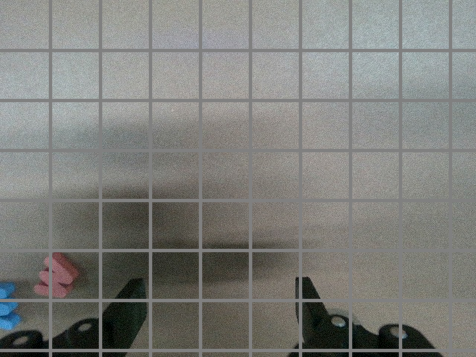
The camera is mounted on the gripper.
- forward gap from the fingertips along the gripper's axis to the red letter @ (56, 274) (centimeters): 4.7
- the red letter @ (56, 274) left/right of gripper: left
